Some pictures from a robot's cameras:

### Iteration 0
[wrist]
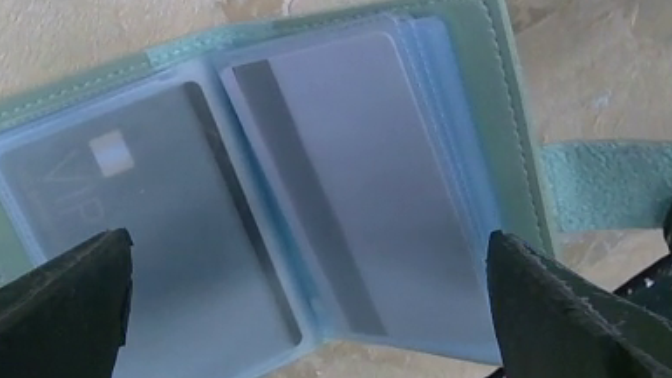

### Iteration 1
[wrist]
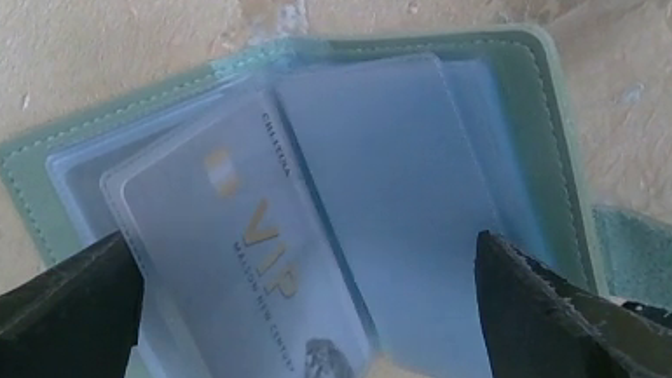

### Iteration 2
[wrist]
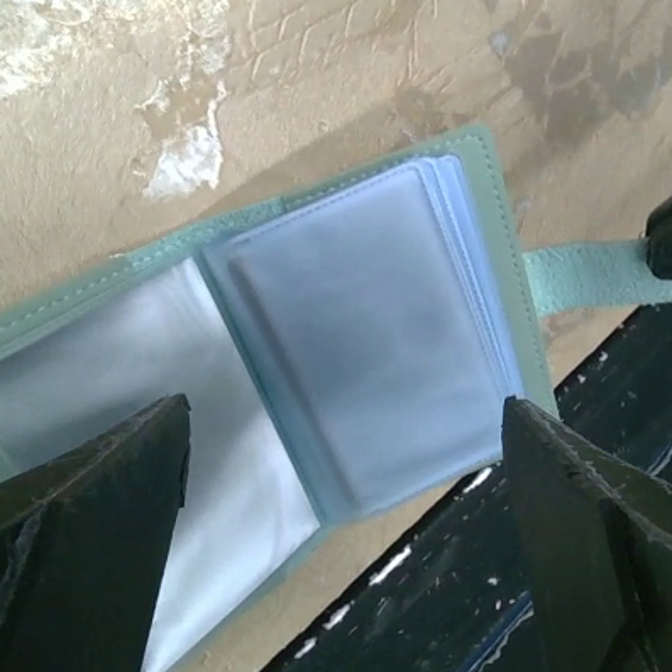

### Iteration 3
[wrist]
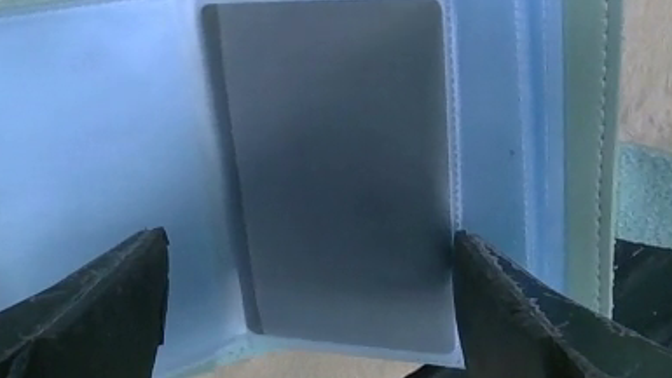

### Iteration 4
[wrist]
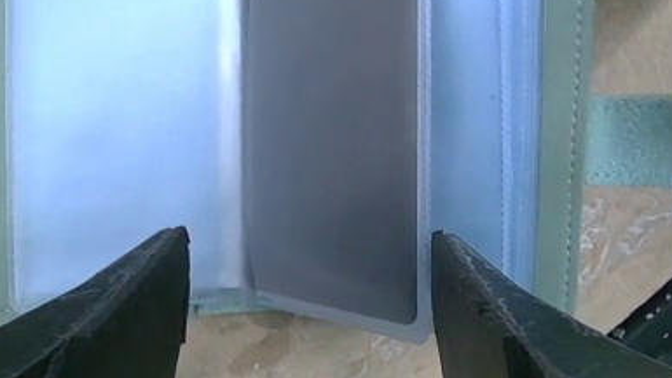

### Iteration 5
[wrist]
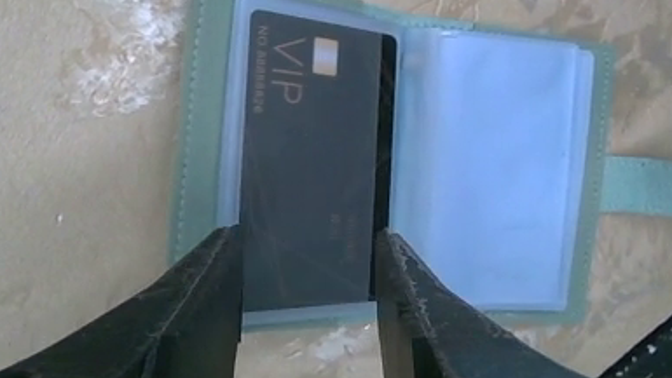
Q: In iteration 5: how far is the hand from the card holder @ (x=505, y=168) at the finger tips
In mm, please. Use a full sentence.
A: Measured at the fingertips, my distance to the card holder @ (x=505, y=168) is 105mm.
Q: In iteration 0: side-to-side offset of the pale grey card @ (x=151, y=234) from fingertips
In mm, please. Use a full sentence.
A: Centering the tool tip on the pale grey card @ (x=151, y=234) calls for a sideways translation of 45mm to the left.
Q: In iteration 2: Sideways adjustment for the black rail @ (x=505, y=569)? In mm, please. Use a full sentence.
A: Centering the tool tip on the black rail @ (x=505, y=569) calls for a sideways translation of 56mm to the right.
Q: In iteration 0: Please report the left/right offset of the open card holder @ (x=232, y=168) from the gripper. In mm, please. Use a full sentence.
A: The sideways correction needed to align the end effector with the open card holder @ (x=232, y=168) is 23mm to the left.
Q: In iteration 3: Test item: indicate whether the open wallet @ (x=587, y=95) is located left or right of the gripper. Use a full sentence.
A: To line up with the open wallet @ (x=587, y=95), the gripper must shift right.
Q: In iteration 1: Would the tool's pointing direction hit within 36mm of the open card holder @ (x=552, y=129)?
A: no
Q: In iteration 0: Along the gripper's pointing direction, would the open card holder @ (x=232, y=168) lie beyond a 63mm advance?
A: no
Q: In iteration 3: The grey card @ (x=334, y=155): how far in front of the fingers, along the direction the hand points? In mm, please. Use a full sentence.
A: The axial distance from the jaws to the grey card @ (x=334, y=155) is 14mm.
